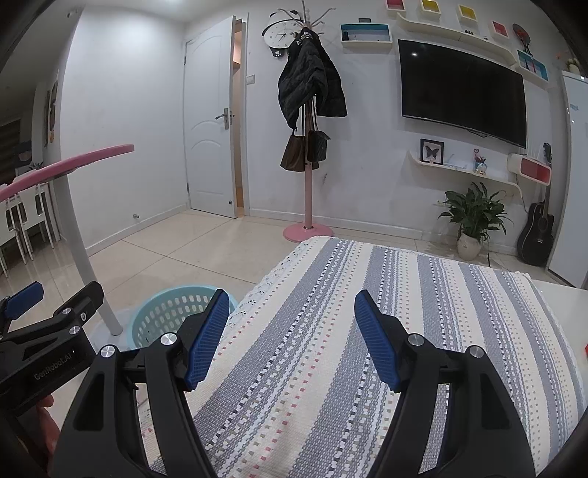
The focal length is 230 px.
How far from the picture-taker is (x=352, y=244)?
1.872 ft

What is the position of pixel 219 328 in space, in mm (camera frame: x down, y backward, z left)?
(41, -95, 34)

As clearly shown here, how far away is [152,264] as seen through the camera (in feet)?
4.161

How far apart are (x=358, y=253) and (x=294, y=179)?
1.386 meters

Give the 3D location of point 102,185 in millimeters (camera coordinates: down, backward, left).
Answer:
(-452, -1373, 1627)

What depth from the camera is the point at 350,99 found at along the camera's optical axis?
139.9 cm

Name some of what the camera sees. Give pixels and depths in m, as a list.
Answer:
- striped tablecloth [330,349]: 0.292 m

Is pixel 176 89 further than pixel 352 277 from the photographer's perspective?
Yes

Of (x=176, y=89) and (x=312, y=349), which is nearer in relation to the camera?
(x=312, y=349)

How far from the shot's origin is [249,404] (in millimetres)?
210

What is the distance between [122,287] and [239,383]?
1.206 meters

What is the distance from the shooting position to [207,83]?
1.674 m

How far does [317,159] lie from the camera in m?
1.439

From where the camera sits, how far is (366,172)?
62.34 inches

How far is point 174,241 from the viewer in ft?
5.238

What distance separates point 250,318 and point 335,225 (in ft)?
5.057

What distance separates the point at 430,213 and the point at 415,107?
78.6 cm

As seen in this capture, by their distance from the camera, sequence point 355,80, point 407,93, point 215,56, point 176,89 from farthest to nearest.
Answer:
1. point 176,89
2. point 215,56
3. point 355,80
4. point 407,93
